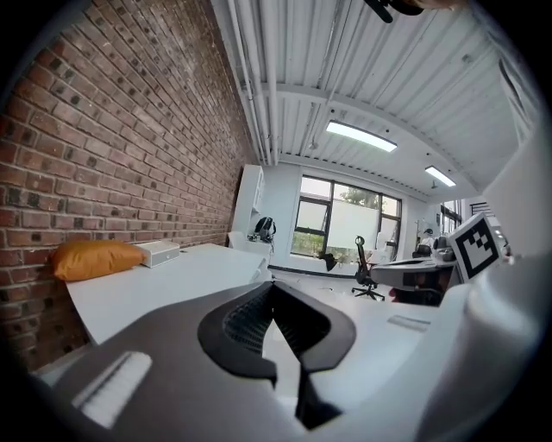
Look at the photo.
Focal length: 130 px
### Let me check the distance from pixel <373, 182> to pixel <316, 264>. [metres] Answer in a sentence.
They're about 2.92 m apart.

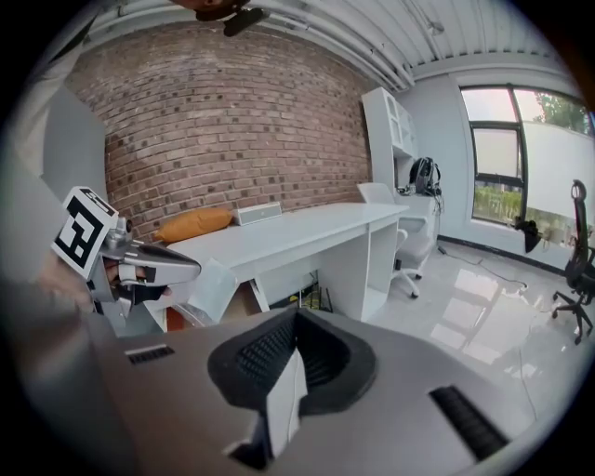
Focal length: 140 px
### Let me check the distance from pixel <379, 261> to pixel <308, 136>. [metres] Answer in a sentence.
They're about 1.08 m apart.

